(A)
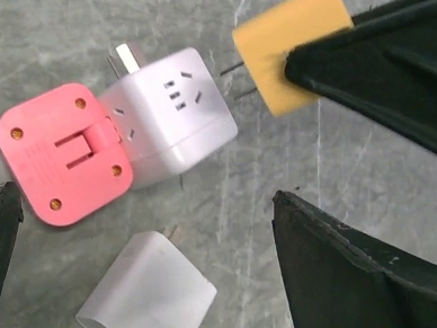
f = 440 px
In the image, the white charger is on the left.
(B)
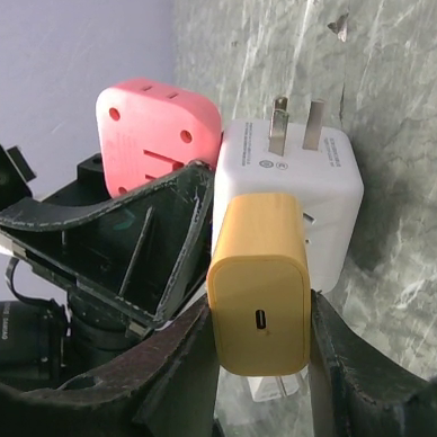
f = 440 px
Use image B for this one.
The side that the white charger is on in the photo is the right.
